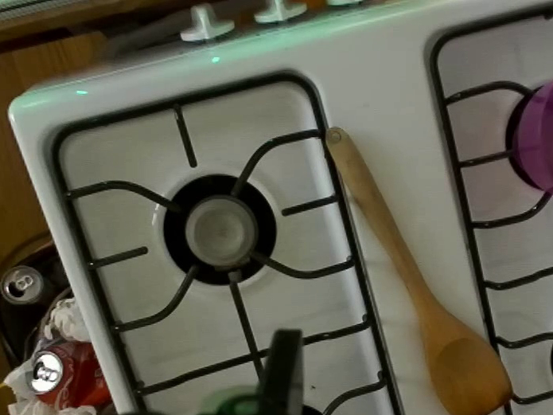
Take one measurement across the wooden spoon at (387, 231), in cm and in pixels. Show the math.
Real size: about 30.4 cm
Edge pixels: (331, 129), (488, 412)
Apparent size = sqrt((488 - 331)^2 + (412 - 129)^2) = 324 px
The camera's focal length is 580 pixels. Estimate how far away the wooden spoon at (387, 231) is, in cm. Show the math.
Distance = focal length * real size / apparent size = 580 * 30.4 / 324 = 54.4 cm
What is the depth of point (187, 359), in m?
0.55
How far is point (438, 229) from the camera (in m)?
0.54
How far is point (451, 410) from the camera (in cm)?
55.8
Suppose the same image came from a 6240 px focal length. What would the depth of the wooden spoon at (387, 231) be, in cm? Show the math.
Distance = focal length * real size / apparent size = 6240 * 30.4 / 324 = 585.5 cm
